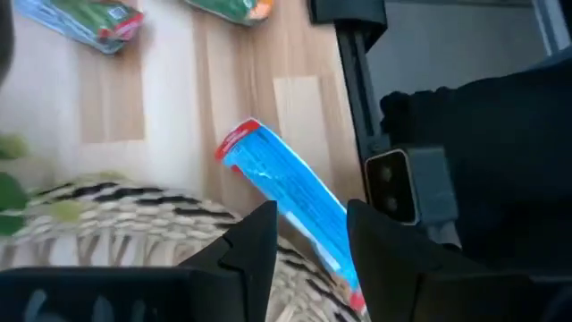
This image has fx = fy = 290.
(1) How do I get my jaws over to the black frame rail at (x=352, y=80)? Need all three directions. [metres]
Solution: right by 0.040 / up by 0.039 / forward by 0.139
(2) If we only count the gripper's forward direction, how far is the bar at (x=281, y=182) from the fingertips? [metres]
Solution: 0.055
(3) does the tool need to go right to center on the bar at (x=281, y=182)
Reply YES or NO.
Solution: NO
